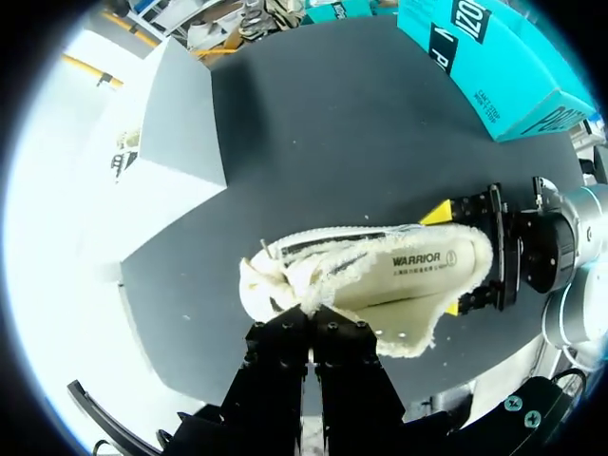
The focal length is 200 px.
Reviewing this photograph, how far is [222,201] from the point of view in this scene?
0.254 meters

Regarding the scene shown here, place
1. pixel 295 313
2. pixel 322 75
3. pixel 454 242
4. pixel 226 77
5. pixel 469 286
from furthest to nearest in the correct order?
pixel 226 77, pixel 322 75, pixel 454 242, pixel 469 286, pixel 295 313

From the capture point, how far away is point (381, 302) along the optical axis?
0.186 meters

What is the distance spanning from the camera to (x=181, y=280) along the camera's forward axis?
0.893 ft

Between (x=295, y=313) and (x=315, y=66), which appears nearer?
(x=295, y=313)

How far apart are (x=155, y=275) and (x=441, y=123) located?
1.714 feet

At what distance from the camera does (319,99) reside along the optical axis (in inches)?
8.95

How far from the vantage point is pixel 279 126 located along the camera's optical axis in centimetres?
23.9

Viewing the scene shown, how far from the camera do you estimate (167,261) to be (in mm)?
281

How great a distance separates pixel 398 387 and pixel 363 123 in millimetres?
351

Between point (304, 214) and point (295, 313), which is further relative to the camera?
point (304, 214)

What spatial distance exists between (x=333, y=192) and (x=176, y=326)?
35.2 centimetres

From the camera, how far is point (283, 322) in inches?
3.45

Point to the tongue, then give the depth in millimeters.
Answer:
(285, 286), 147 millimeters

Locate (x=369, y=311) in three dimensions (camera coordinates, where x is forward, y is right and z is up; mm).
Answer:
(180, 58, -75)

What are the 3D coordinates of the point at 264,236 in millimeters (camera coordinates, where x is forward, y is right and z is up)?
(240, -55, -2)

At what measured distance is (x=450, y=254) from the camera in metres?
0.169

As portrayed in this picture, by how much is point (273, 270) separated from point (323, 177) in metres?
0.123
